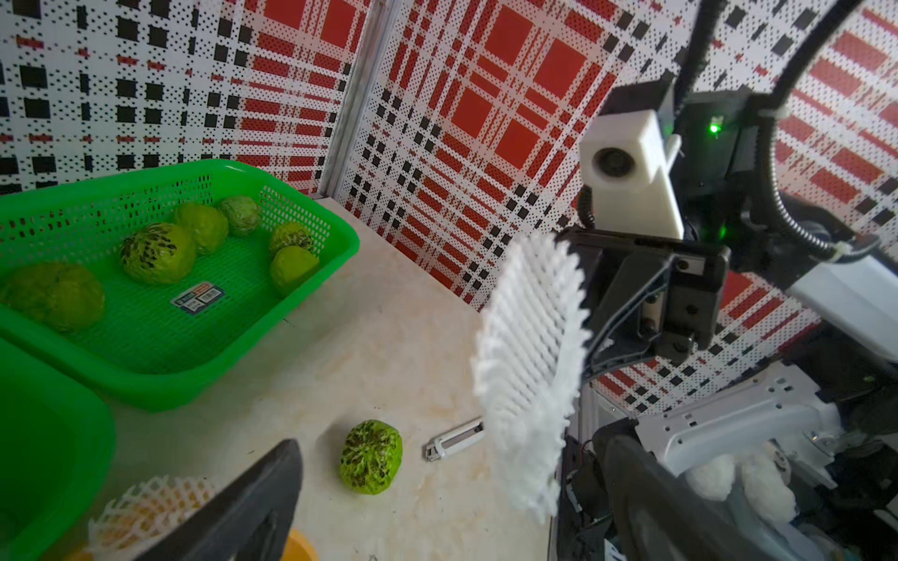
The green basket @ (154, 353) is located 0.423 m from the end effector's fingertips.
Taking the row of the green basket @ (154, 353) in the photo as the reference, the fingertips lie below it.
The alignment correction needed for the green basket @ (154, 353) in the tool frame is 0.334 m to the left and 0.142 m down.
